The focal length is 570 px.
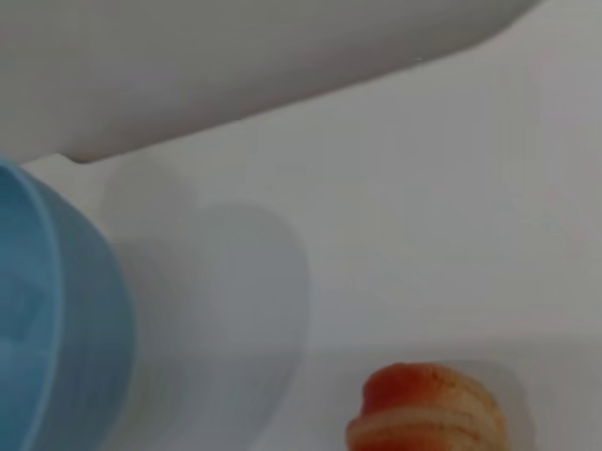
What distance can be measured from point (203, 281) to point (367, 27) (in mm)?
182

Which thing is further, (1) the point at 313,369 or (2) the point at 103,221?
(2) the point at 103,221

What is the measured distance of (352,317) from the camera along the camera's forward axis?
0.958 ft

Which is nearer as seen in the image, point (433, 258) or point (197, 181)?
point (433, 258)

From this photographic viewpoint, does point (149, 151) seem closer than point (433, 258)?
No

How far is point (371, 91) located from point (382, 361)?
169 mm

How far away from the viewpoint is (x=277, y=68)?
0.376 meters

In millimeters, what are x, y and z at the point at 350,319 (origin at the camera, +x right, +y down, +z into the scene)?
(22, 48, 292)

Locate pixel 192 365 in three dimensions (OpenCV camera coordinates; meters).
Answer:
(-0.067, 0.080, 0.331)

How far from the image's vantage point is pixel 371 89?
13.96 inches

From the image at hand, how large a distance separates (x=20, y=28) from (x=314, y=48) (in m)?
0.182

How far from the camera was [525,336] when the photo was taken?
245 millimetres

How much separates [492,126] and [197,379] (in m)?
0.213

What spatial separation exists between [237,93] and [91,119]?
0.114 meters

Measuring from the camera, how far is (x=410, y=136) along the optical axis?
12.73 inches

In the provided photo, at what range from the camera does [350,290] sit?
0.984 feet

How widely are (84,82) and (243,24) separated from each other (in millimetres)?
128

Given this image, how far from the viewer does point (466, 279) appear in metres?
0.268

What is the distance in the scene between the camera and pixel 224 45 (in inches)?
14.18

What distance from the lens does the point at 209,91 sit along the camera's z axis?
40.1 cm

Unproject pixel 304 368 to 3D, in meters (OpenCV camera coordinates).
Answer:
(-0.002, 0.074, 0.296)
